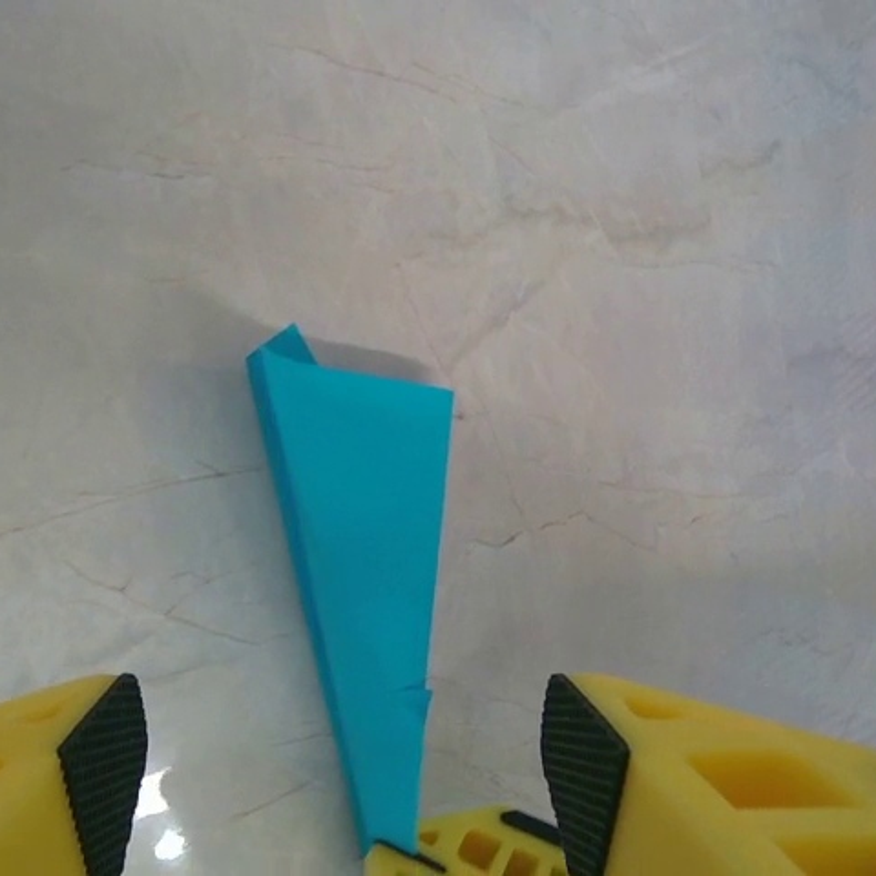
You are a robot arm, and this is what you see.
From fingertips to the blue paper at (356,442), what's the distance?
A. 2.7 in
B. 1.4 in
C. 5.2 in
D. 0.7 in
C
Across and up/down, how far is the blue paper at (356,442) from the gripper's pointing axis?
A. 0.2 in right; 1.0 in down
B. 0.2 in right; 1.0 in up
A
